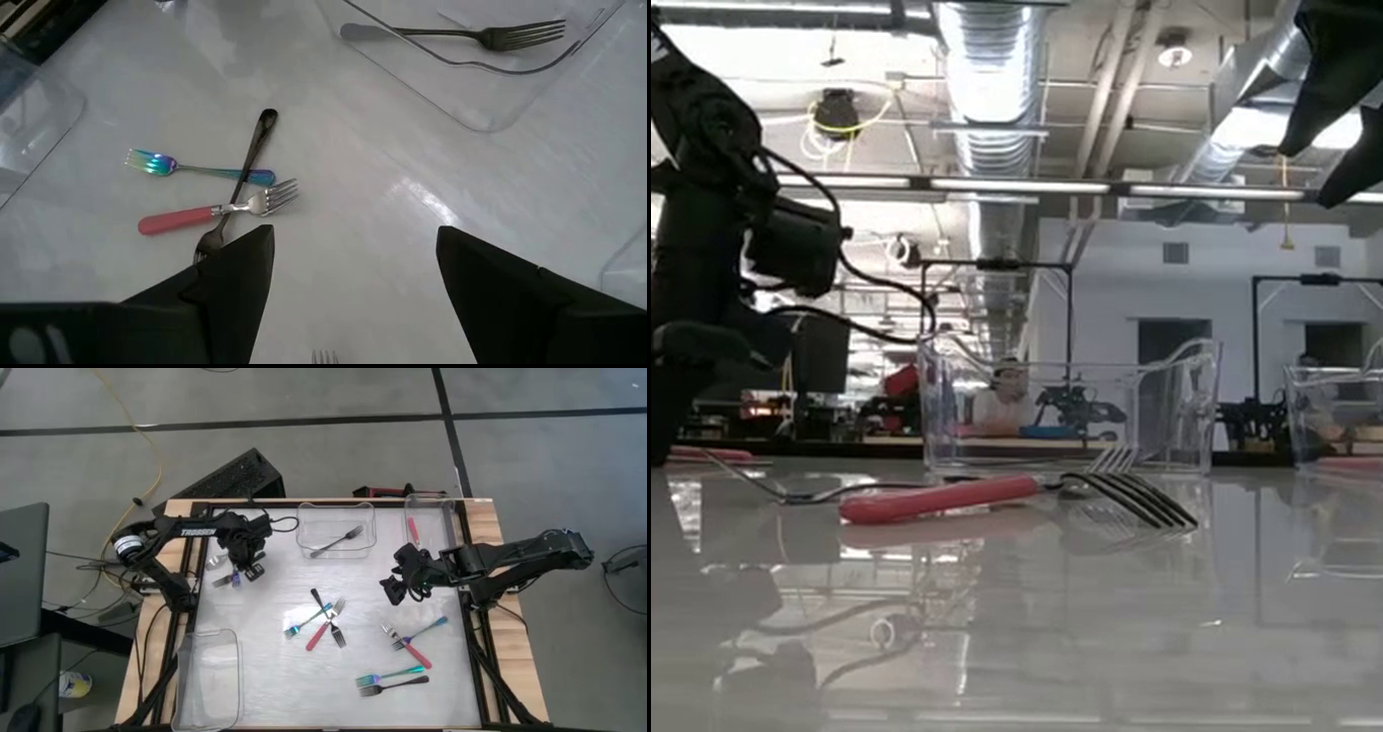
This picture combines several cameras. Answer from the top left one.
Lateral shift needed to align the end effector with the pink fork near (203, 214)? Report lengths in m. Number only. Use signs: + is right.
-0.141
Camera-to-pink fork near (203, 214) range? Report lengths in m. Number only.
0.342
